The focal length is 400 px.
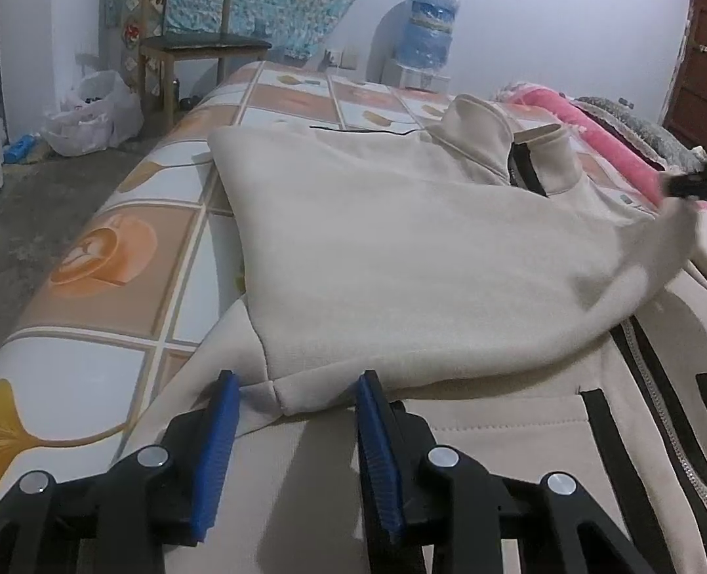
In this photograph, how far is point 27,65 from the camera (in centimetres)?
99.1

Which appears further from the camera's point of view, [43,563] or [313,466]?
[313,466]

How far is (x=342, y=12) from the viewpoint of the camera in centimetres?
162.2

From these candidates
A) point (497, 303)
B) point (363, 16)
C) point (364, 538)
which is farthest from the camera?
point (363, 16)

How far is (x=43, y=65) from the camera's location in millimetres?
1016

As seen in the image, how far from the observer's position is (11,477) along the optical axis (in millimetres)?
80

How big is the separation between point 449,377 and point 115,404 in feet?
0.38

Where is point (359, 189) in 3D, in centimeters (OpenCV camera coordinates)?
(0.4, -5.6, 22.9)

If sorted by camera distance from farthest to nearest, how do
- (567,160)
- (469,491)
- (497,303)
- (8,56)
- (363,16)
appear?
(363,16)
(8,56)
(567,160)
(497,303)
(469,491)

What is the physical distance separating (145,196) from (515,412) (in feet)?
0.71

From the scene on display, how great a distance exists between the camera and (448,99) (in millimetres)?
599

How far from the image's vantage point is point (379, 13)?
165.0 cm

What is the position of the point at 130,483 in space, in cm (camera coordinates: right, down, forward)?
(-4.2, 3.9, 6.3)

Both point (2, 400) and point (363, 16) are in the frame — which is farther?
point (363, 16)

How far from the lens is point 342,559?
92 millimetres

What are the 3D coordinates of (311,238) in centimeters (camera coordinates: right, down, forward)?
(-1.9, -2.1, 17.7)

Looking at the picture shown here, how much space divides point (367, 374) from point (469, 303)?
0.07 m

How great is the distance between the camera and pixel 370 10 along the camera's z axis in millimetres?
1637

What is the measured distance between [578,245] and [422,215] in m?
0.13

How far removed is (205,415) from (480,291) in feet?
0.45

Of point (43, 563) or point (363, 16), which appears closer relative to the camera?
point (43, 563)

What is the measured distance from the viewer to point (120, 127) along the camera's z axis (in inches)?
49.13

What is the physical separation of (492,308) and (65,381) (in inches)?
6.94
